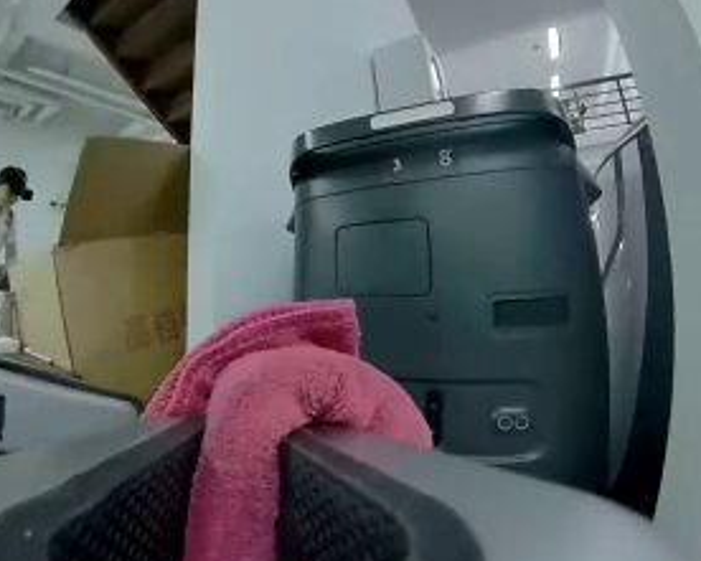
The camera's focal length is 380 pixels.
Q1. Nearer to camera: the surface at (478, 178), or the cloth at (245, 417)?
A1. The cloth at (245, 417) is nearer the lens.

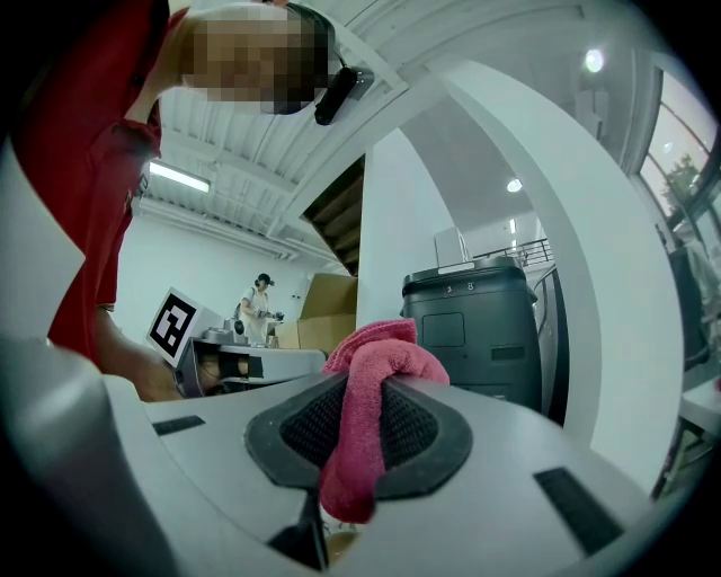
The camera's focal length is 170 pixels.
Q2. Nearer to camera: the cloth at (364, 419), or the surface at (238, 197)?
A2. The cloth at (364, 419) is nearer the lens.

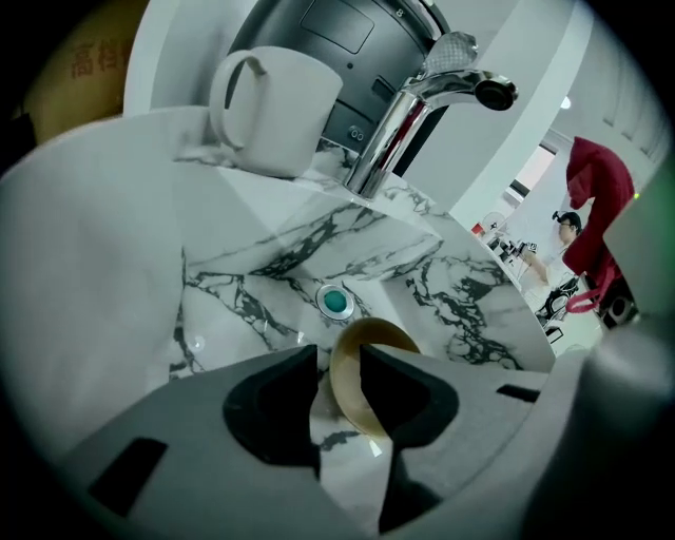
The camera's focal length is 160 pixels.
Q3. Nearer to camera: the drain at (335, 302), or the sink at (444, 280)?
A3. The drain is nearer the lens.

